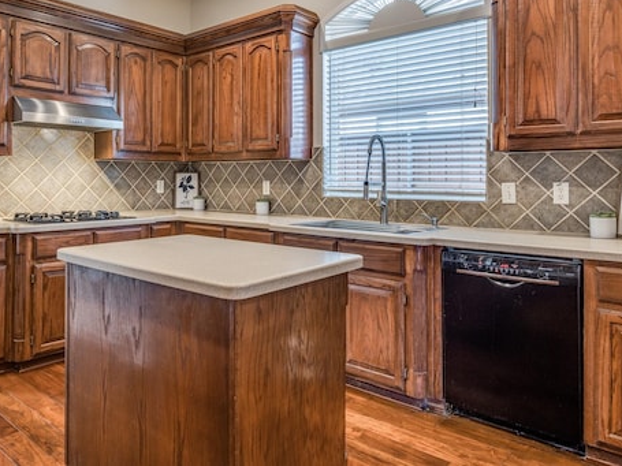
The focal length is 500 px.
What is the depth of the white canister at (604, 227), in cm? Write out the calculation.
Edges: (588, 226), (617, 226)
Real span ≈ 14.1 cm
Apparent span = 617 - 588 = 29 px
Distance = focal length · real span / apparent span = 500 · 14.1 / 29 = 243.1 cm
